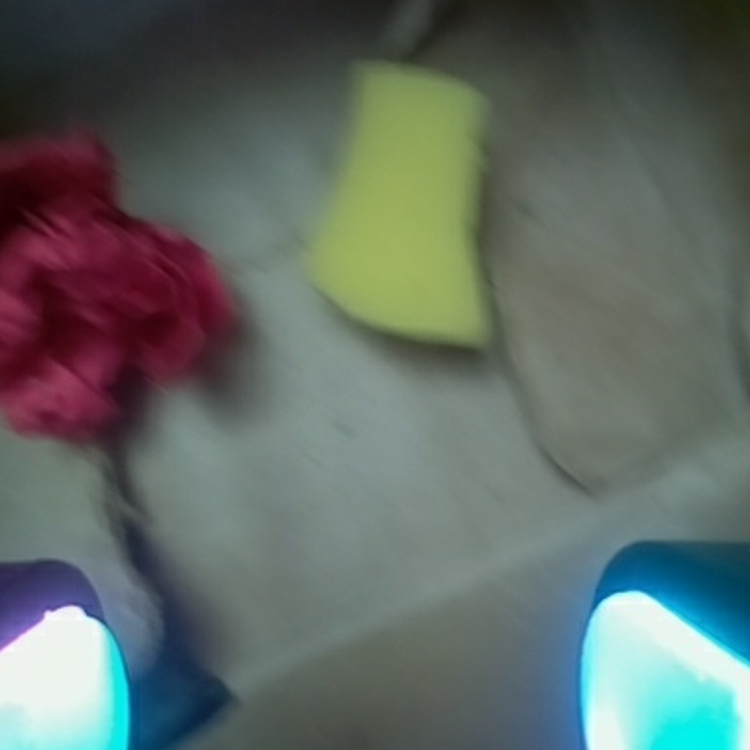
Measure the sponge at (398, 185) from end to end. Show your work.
Actual size ≈ 5.6 cm
Endpoints: (398, 65), (398, 334)
Apparent size = 334 - 65 = 269 px
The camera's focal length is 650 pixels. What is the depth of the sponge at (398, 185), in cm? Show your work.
Distance from the camera = focal length × actual size / apparent size = 650 × 5.6 / 269 = 13.5 cm
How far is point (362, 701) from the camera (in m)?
0.16
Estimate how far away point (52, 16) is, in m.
0.16
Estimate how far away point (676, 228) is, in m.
0.17
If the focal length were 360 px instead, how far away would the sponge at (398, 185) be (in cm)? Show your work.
Distance from the camera = focal length × actual size / apparent size = 360 × 5.6 / 269 = 7.5 cm
